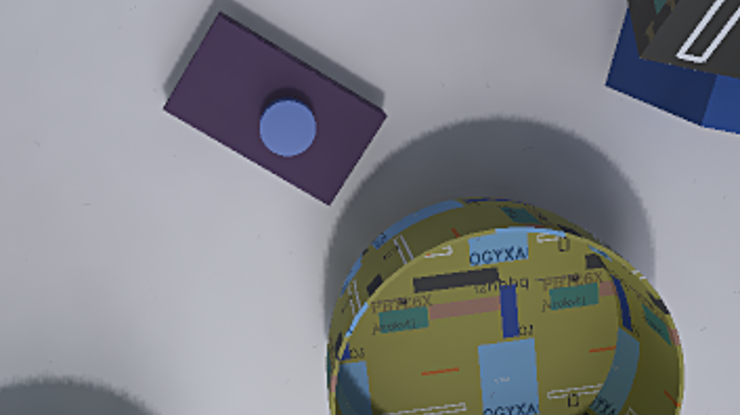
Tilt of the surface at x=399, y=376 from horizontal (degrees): 0
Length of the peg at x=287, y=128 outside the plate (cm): 0.7
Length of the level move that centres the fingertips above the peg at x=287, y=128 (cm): 1.4
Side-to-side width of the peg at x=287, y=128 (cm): 1.9
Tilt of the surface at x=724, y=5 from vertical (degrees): 52
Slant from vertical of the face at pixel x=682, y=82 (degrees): 0
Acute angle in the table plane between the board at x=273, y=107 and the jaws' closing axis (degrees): 32
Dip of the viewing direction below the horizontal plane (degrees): 72
